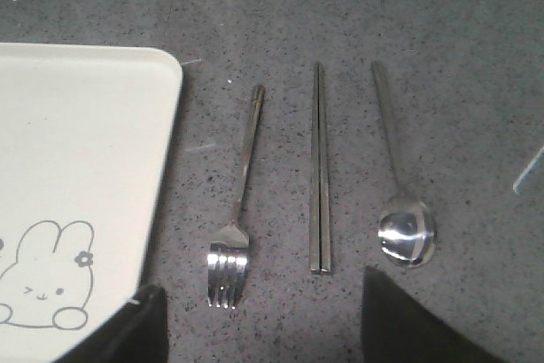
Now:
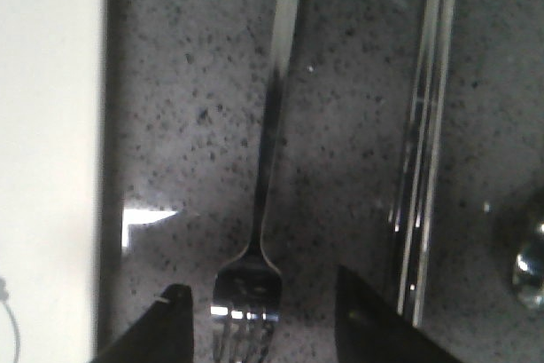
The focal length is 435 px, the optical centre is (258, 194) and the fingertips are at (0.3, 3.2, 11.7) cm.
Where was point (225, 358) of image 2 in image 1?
[215, 298]
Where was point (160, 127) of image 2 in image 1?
[188, 184]
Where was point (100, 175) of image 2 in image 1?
[157, 197]
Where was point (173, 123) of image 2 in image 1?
[195, 183]
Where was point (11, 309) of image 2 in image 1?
[92, 269]
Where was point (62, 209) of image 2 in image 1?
[132, 218]
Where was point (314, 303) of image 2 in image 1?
[270, 266]
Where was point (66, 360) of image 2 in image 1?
[117, 297]
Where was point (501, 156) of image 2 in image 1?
[362, 191]
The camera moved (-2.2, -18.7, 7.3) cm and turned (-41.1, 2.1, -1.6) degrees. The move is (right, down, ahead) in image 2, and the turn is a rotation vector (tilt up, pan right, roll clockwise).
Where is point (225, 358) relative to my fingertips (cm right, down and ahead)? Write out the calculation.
Same point in image 1: (215, 298)
Lens distortion: small
Corrected for the turn = (215, 298) rotated by (41.1, -2.1, 1.6) degrees = (195, -36)
Shift in y = -36 - 358 = -394 px
Pixels from centre = -36 - 194 = -230 px
Depth = (focal length * move down - pixels from centre * move ahead) / shift = (435 * (-18.7) - (-230) * 7.3) / (-394) = (-8134.5 - (-1679)) / (-394) = -6455.5 / (-394) = 16.4 cm
Right of the camera = (x - centre x) * depth / focal length = (225 - 258) * 16.4 / 435 = -1.2 cm
Down from the camera = (y - centre y) * depth / focal length = (358 - 194) * 16.4 / 435 = 6.2 cm
Offset = (right, down, depth) - fingertips = (-1.2, 6.2, 16.4) - (0.3, 3.2, 11.7) = (-1.5, 3.0, 4.7) cm
Would closing now pinch that exact spot? no
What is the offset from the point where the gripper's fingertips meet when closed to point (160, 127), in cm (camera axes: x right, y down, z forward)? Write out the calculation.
Same point in image 1: (188, 184)
Lens distortion: small
Corrected for the turn = (188, 184) rotated by (41.1, -2.1, 1.6) degrees = (149, -209)
Shift in y = -209 - 127 = -336 px
Pixels from centre = -209 - 194 = -403 px
Depth = (focal length * move down - pixels from centre * move ahead) / shift = (435 * (-18.7) - (-403) * 7.3) / (-336) = (-8134.5 - (-2941.9)) / (-336) = -5192.6 / (-336) = 15.5 cm
Right of the camera = (x - centre x) * depth / focal length = (160 - 258) * 15.5 / 435 = -3.5 cm
Down from the camera = (y - centre y) * depth / focal length = (127 - 194) * 15.5 / 435 = -2.4 cm
Offset = (right, down, depth) - fingertips = (-3.5, -2.4, 15.5) - (0.3, 3.2, 11.7) = (-3.8, -5.6, 3.8) cm
Would closing now pinch that exact spot? no
